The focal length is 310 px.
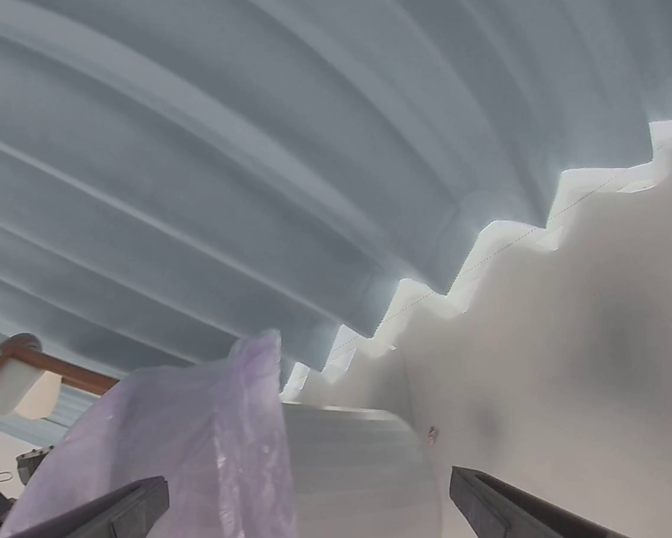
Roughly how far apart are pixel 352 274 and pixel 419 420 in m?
0.313

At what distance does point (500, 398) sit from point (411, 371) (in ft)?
0.648

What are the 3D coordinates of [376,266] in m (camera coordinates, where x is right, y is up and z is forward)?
(0.087, 0.006, 0.665)

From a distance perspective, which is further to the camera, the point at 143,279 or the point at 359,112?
the point at 143,279

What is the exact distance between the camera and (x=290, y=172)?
40.6 centimetres

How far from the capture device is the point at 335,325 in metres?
0.788

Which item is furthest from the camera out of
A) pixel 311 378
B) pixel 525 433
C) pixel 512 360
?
pixel 311 378

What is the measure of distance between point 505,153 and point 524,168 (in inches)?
1.82

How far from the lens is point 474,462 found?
39.6 centimetres

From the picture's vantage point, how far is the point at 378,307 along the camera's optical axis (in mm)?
678

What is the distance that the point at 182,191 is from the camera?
0.455 m

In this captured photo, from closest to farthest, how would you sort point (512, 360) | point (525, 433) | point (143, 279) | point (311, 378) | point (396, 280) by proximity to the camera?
point (525, 433) < point (512, 360) < point (143, 279) < point (396, 280) < point (311, 378)

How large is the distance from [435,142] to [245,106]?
28.8cm

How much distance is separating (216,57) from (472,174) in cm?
41.4

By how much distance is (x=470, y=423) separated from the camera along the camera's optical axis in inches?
17.31

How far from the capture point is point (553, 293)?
457 mm

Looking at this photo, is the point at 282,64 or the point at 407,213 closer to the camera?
the point at 282,64

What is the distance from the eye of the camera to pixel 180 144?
0.444 m

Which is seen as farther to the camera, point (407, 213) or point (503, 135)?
point (407, 213)

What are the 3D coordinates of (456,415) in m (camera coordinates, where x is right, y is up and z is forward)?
(0.209, -0.239, 0.467)

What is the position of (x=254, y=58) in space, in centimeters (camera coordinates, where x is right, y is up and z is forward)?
(-9.6, 26.8, 35.2)

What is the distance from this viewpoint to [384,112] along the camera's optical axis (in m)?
0.450

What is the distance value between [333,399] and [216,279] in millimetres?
401
